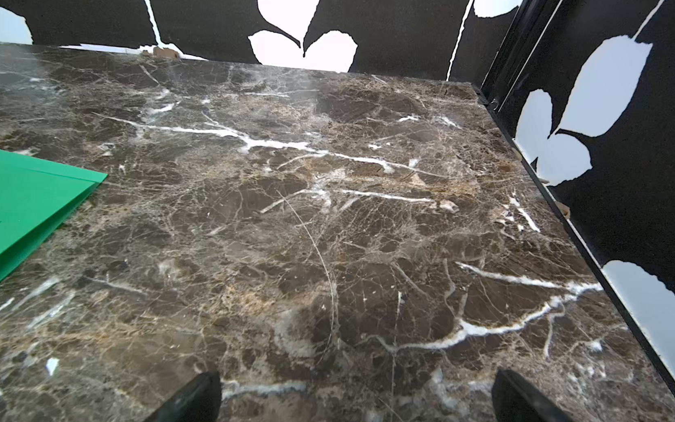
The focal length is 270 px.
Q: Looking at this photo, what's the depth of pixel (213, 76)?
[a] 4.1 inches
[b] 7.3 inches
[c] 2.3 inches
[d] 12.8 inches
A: d
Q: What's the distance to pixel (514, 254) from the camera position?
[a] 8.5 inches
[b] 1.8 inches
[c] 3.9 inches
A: a
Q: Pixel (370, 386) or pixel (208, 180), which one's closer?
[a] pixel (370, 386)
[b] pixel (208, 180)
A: a
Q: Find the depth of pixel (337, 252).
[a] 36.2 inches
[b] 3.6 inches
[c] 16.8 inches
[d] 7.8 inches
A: d
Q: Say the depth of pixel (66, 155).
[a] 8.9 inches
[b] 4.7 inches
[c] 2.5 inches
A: a
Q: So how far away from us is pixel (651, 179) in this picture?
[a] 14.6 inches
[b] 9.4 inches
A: b
